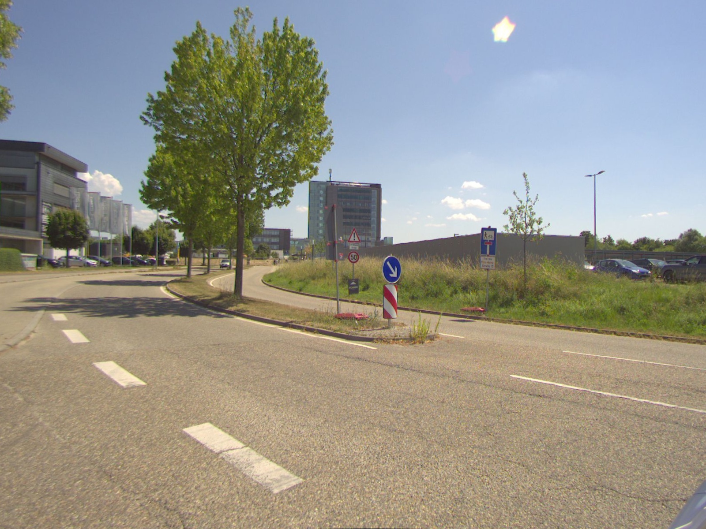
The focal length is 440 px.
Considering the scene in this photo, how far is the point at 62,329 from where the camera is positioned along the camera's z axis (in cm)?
837

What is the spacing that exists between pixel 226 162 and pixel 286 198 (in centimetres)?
263

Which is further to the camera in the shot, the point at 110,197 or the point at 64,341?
the point at 110,197

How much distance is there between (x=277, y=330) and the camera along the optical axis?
986cm

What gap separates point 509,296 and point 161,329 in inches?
455

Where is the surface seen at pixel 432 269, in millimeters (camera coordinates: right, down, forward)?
(3744, 207, 20327)

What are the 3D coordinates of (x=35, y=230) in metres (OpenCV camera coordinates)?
(-54.60, -5.66, 77.73)

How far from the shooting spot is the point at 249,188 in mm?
16164

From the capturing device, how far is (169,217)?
28.7 meters

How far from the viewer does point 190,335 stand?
8.52m

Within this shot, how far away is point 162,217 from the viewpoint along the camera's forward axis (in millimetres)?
28506

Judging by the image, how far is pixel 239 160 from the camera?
49.5ft

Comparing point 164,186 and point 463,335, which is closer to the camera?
point 463,335

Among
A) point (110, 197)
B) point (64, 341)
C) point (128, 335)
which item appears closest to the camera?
point (64, 341)

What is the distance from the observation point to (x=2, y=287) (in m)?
18.8

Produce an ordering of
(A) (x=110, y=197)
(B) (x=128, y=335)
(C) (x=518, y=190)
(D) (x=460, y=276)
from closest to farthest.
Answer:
1. (B) (x=128, y=335)
2. (C) (x=518, y=190)
3. (D) (x=460, y=276)
4. (A) (x=110, y=197)

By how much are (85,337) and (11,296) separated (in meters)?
9.96

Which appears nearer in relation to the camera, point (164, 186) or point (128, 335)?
point (128, 335)

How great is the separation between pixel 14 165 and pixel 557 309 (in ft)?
301

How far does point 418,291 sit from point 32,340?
13.7m

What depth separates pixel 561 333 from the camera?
11.4 m

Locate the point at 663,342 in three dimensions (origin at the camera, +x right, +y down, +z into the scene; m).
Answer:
(7.46, 1.80, 10.24)

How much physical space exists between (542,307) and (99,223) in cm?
4790
